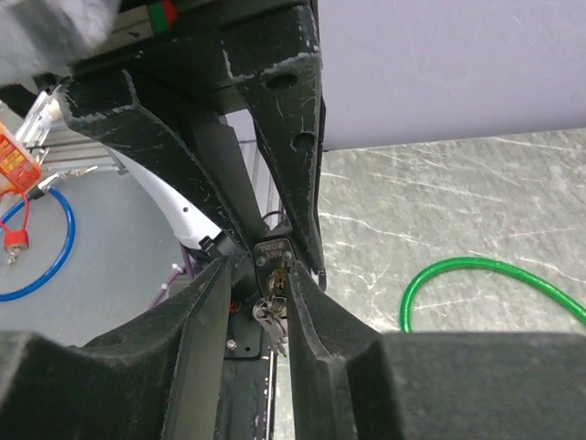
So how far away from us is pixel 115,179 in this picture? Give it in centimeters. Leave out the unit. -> 71.5
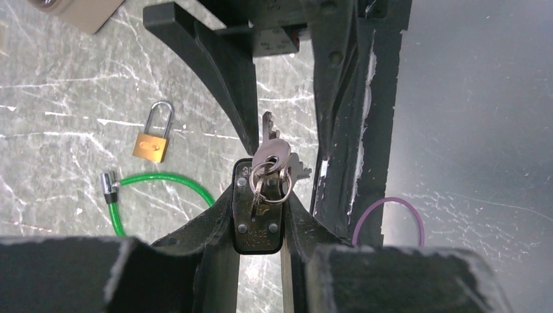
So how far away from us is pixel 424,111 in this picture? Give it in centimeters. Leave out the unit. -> 50.7
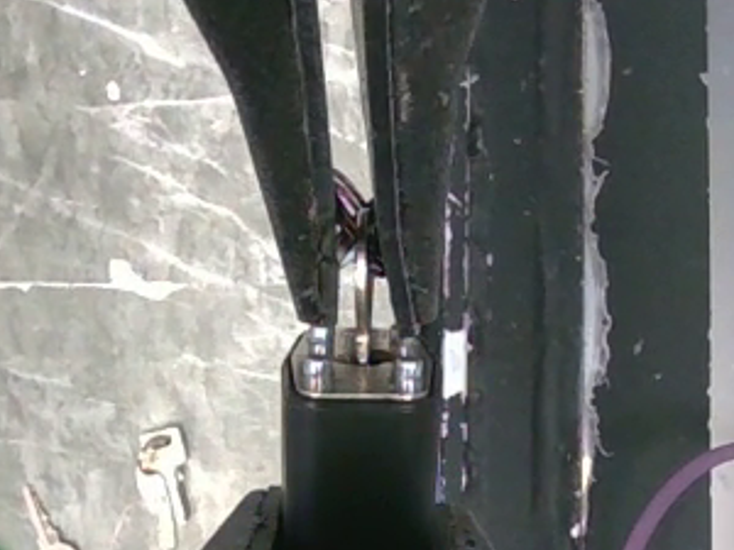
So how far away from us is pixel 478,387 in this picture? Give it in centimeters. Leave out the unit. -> 45.8
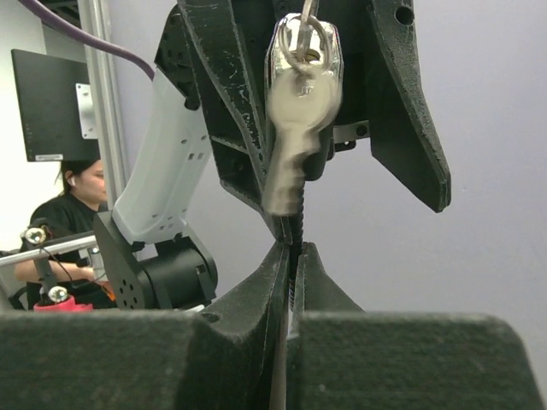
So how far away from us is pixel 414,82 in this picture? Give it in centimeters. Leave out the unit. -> 13.7
